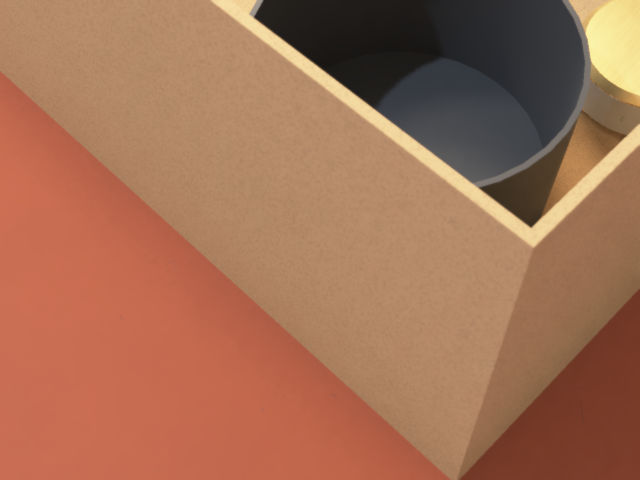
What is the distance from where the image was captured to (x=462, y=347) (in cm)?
37.9

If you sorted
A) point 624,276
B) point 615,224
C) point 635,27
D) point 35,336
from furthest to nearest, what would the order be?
point 635,27 > point 35,336 > point 624,276 > point 615,224

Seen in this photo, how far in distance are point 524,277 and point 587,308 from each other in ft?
0.48

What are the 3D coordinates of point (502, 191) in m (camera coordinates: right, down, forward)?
(0.083, -0.022, 0.467)

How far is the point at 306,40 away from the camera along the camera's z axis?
0.58 m

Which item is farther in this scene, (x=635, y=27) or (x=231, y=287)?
(x=635, y=27)

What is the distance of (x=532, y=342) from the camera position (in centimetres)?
39.7

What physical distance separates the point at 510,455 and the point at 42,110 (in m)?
0.33

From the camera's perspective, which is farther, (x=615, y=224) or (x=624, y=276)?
(x=624, y=276)

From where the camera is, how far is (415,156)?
31.4 cm

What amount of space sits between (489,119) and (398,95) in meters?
0.06

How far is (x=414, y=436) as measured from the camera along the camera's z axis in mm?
485

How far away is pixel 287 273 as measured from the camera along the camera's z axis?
47.0cm

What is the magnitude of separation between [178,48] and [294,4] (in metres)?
0.17

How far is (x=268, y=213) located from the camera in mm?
439

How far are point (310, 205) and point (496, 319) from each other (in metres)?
0.09

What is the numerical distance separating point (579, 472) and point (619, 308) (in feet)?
0.30

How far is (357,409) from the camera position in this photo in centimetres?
50.5

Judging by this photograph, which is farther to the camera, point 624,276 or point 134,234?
point 134,234

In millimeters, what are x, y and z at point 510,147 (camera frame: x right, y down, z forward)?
(108, -52, 578)

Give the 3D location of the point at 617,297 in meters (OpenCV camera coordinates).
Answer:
(0.145, 0.028, 0.497)

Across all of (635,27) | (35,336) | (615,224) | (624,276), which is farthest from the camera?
(635,27)

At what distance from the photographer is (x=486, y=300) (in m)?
0.34
